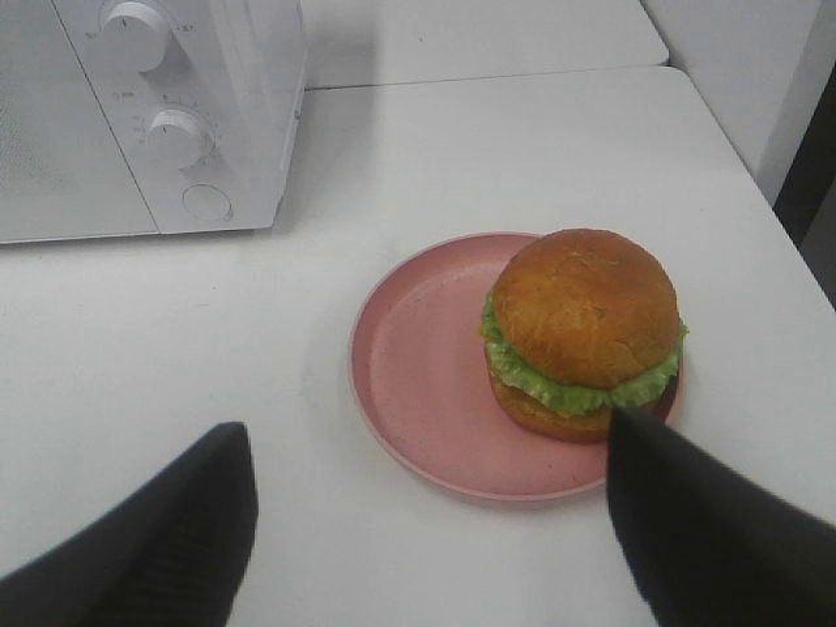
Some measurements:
Which side of the image, right or left, is nearer to the round golden-brown-bunned burger located at x=584, y=335?
Answer: Right
Would a rule saying the gripper must be to the left of the round golden-brown-bunned burger located at x=584, y=335, in the camera's view, be satisfied?
Answer: Yes
